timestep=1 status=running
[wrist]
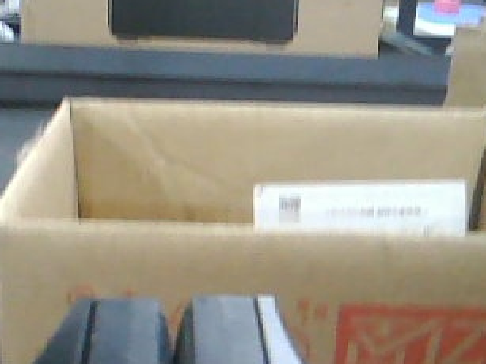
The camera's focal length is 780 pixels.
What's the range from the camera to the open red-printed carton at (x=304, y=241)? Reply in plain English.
The open red-printed carton at (x=304, y=241) appears at a camera distance of 23.5 centimeters.
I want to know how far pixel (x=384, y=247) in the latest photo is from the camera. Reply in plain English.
The image puts pixel (x=384, y=247) in the latest photo at a depth of 23.5 centimeters.
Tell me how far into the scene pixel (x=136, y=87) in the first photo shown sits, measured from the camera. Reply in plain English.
The camera sees pixel (x=136, y=87) in the first photo shown at a depth of 98.6 centimeters.
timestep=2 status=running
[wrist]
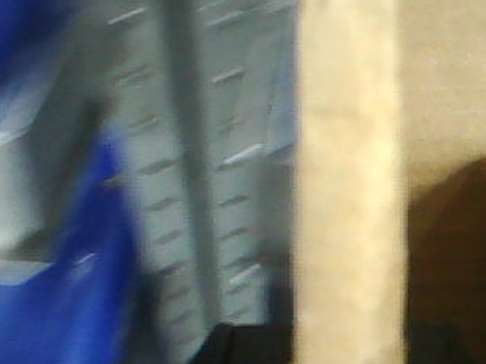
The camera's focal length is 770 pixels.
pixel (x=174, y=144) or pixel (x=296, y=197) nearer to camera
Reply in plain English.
Looking at pixel (x=174, y=144) and pixel (x=296, y=197), the camera sits closer to pixel (x=296, y=197).
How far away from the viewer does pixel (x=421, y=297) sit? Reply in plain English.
Measured from the camera, pixel (x=421, y=297) is 25.6 centimeters away.
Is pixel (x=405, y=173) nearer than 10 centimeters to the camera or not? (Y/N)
N
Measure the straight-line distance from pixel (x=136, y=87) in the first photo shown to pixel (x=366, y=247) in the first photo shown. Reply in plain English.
The distance from pixel (x=136, y=87) in the first photo shown to pixel (x=366, y=247) in the first photo shown is 78.2 centimeters.
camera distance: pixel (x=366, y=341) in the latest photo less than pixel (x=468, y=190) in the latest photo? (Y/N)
Y
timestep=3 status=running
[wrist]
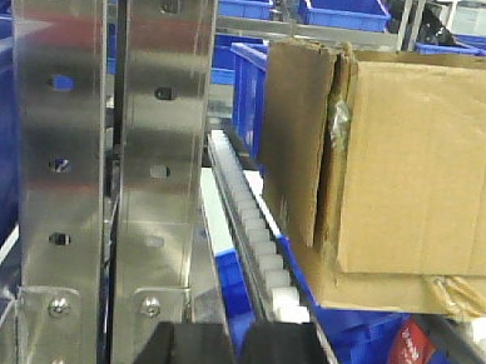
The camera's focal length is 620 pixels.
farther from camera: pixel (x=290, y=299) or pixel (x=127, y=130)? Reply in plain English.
Comparing how far pixel (x=290, y=299) and pixel (x=127, y=130) are from the camera, the farther is pixel (x=290, y=299).
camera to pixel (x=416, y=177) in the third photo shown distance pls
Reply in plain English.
Pixel (x=416, y=177) in the third photo shown sits 44.9 centimeters from the camera.
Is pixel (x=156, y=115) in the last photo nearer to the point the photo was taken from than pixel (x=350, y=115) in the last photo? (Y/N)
Y
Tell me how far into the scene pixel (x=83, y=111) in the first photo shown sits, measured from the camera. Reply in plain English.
In camera coordinates, pixel (x=83, y=111) in the first photo shown has a depth of 35.9 centimeters.
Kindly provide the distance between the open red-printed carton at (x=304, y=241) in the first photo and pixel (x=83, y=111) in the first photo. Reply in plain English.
The 3D distance between the open red-printed carton at (x=304, y=241) in the first photo and pixel (x=83, y=111) in the first photo comes to 16.3 centimeters.
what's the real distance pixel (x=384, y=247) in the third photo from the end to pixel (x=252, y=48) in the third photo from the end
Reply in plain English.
The segment joining pixel (x=384, y=247) in the third photo from the end and pixel (x=252, y=48) in the third photo from the end has a length of 84.9 centimeters.
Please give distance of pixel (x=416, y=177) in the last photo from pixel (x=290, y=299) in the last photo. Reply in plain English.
Pixel (x=290, y=299) in the last photo lies at a distance from pixel (x=416, y=177) in the last photo of about 13.3 centimeters.
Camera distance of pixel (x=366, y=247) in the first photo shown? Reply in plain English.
The z-distance from the camera to pixel (x=366, y=247) in the first photo shown is 23.6 centimeters.
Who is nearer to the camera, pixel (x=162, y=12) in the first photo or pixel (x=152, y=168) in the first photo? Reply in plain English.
Between pixel (x=162, y=12) in the first photo and pixel (x=152, y=168) in the first photo, the one that comes first in depth is pixel (x=152, y=168) in the first photo.
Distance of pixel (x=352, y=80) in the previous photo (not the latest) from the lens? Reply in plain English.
Pixel (x=352, y=80) in the previous photo (not the latest) appears at a camera distance of 7.1 centimeters.
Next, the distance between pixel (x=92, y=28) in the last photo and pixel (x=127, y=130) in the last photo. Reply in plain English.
The distance separating pixel (x=92, y=28) in the last photo and pixel (x=127, y=130) in the last photo is roughly 6.7 centimeters.
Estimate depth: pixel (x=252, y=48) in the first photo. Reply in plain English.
The camera sees pixel (x=252, y=48) in the first photo at a depth of 106.0 centimeters.
